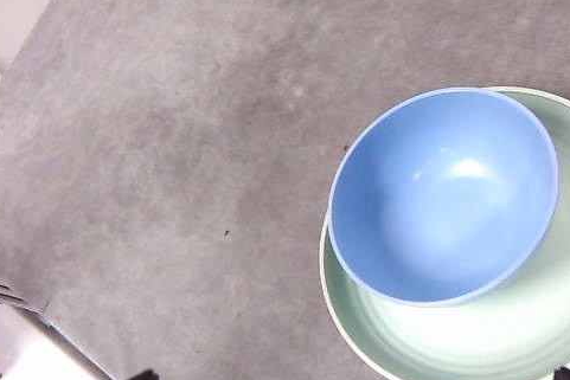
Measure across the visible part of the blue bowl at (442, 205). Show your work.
Physical size ≈ 12.9 cm
Edges: (330, 196), (557, 196)
Size in pixels = 557 − 330 = 227 px
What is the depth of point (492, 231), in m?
0.337
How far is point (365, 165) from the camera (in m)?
0.338
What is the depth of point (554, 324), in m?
0.307
